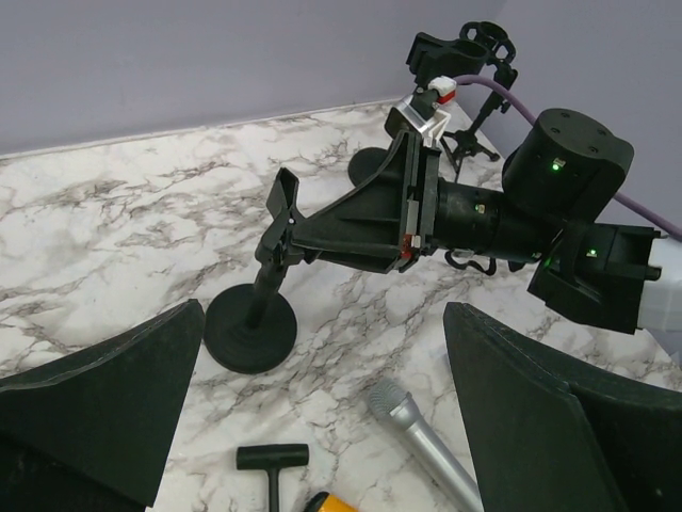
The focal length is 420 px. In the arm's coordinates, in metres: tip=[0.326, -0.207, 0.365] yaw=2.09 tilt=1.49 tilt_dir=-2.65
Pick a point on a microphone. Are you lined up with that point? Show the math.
Microphone: at (391, 404)
Where the gripper would land if lowered straight down: (241, 463)
Error right in the picture ≈ 0.150 m
Error up in the picture ≈ 0.062 m
Picture right, in the arm's axes = (cos(yaw), sin(yaw)) = (cos(2.09), sin(2.09)) = (-0.496, 0.868)
Picture up, in the arm's axes = (-sin(yaw), cos(yaw)) = (-0.868, -0.496)
Move = error right × picture right + error up × picture up = 0.150 × (-0.496, 0.868) + 0.062 × (-0.868, -0.496) = (-0.128, 0.099) m
Target = tip + move = (0.326, -0.207) + (-0.128, 0.099) = (0.198, -0.108) m
Length of the move = √((-0.128)² + 0.099²) = 0.162 m
Lined up (within 0.02 m)? 0.162 ≥ 0.02, so no
